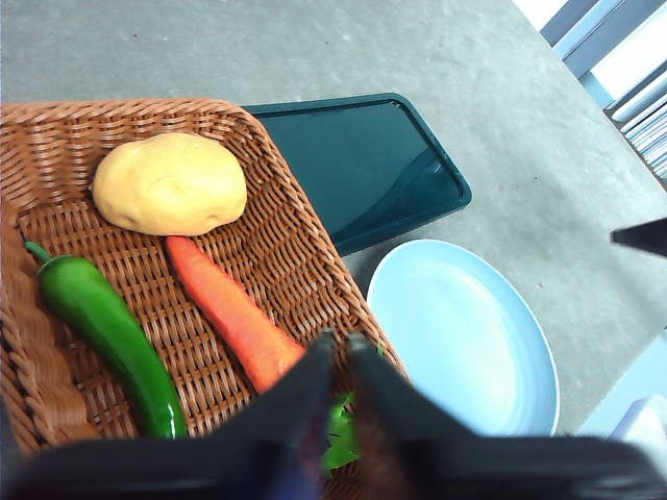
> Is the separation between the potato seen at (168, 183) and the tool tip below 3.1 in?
no
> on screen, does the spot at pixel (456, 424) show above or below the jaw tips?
The spot at pixel (456, 424) appears below the jaw tips in the picture.
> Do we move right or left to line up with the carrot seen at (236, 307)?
Left, that's it.
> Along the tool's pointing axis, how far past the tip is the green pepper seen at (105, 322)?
Around 10.6 cm to go.
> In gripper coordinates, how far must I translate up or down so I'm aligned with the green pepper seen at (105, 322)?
The gripper's vertical error to the green pepper seen at (105, 322), expressed in its own frame, is 5.1 cm down.
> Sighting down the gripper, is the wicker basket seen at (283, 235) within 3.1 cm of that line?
no
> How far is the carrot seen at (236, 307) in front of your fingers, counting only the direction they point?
Approx. 14.4 cm.
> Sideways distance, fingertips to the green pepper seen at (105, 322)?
Roughly 12.4 cm to the left.
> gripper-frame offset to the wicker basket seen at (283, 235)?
The gripper should go 4.1 cm to the left, 3.6 cm down and 20.4 cm forward.
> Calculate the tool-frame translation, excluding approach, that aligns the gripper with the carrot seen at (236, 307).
Aligning the claw with the carrot seen at (236, 307) in the gripper frame takes 6.4 cm to the left and 6.2 cm down.
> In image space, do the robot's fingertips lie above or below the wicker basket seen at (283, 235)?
The robot's fingertips appear below the wicker basket seen at (283, 235) in the frame.
